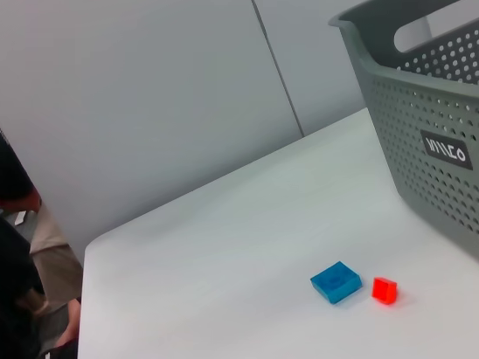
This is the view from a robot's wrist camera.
The width across the small red block located at (x=384, y=293) works out to 1.9 centimeters.
The blue block located at (x=335, y=282) measures 3.3 centimeters across.
The estimated distance from the small red block located at (x=384, y=293) to the blue block located at (x=335, y=282) is 4.7 centimeters.
